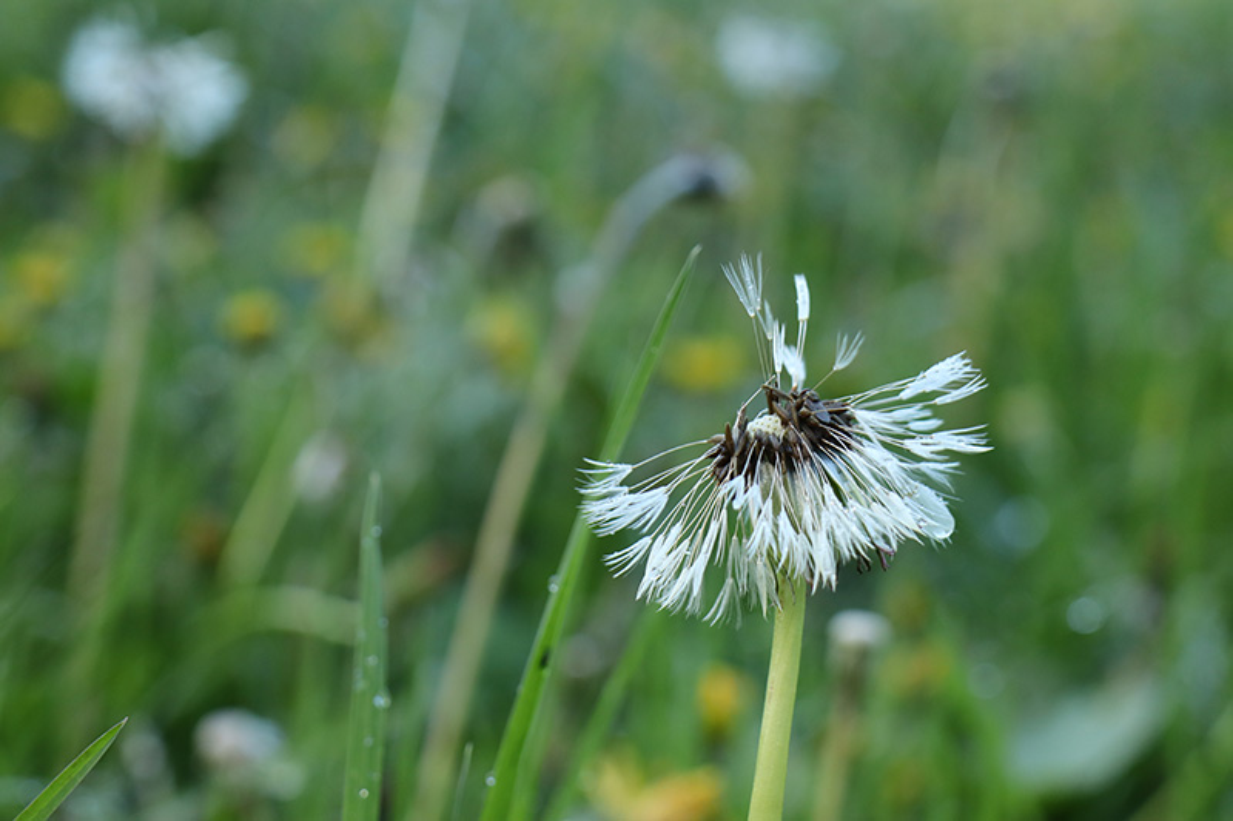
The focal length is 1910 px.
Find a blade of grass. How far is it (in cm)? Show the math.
Position in the image: (70, 777)
Endpoints: (26, 820), (127, 718)
Size in pixels = sqrt((127 - 26)**2 + (820 - 718)**2) = 144 px
Real size ~ 1.5 cm
Distance from the camera = focal length * real size / size in pixels = 1910 * 1.5 / 144 = 19.9 cm
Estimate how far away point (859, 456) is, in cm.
21.2
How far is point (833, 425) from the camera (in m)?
0.209
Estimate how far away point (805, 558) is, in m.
0.196
